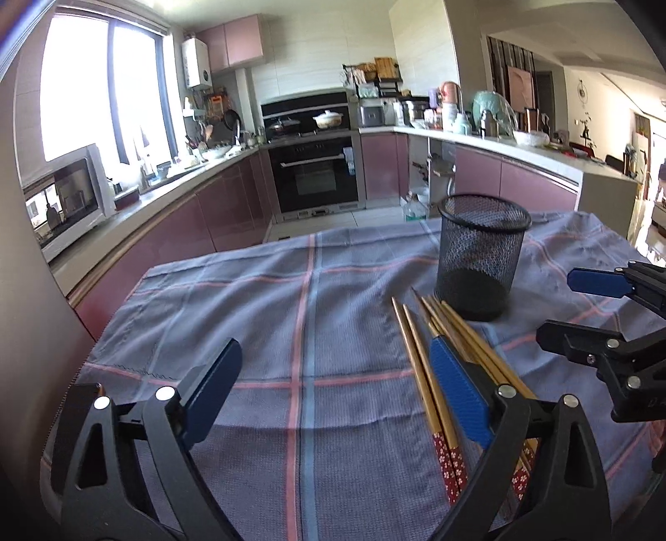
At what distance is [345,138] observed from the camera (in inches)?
82.26

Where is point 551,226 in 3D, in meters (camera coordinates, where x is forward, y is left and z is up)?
(0.340, -0.395, 0.078)

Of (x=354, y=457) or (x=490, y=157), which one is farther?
(x=490, y=157)

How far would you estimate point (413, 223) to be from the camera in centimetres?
39.5

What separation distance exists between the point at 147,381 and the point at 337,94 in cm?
279.6

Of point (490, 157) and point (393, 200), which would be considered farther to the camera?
point (393, 200)

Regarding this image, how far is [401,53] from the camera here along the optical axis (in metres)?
1.937

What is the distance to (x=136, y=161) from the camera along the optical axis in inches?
39.91

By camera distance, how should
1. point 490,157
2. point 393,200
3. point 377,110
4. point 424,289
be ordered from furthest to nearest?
1. point 393,200
2. point 377,110
3. point 490,157
4. point 424,289

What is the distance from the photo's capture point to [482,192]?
104.0 cm

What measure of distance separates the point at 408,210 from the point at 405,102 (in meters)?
0.972

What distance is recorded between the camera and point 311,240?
15.00 inches

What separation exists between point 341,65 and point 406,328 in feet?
9.642

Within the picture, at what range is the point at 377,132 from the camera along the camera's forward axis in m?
2.066

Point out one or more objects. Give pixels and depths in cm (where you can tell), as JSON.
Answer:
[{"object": "white microwave", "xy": [69, 196]}, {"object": "kitchen counter", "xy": [157, 199], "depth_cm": 62.2}, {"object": "blue cloth", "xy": [250, 316], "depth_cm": 25.9}]

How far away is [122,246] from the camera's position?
0.458m

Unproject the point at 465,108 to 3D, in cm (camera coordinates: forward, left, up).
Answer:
(138.2, -92.0, 113.9)

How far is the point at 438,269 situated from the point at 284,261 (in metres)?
0.201
